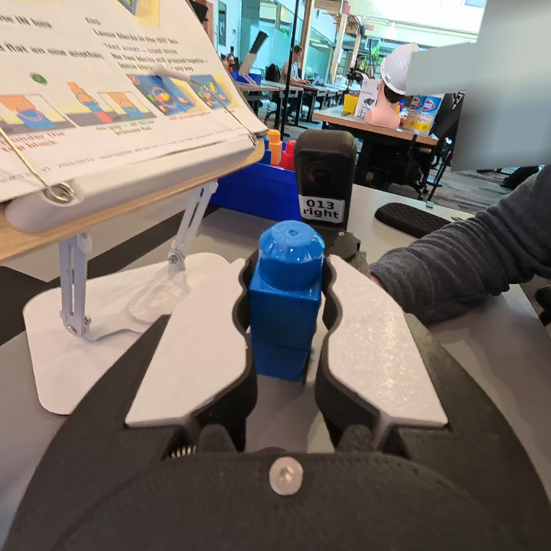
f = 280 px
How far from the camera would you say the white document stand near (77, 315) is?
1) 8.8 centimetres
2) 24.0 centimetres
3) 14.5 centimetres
2)
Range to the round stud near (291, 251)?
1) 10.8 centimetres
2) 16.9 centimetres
1)
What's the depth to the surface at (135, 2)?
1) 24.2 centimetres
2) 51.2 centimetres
1)
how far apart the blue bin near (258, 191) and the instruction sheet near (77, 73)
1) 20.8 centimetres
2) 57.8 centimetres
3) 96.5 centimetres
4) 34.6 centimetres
4)
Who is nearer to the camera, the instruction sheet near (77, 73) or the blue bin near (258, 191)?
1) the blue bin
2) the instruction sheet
2)
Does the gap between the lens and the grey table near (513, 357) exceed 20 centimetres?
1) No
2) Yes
2)
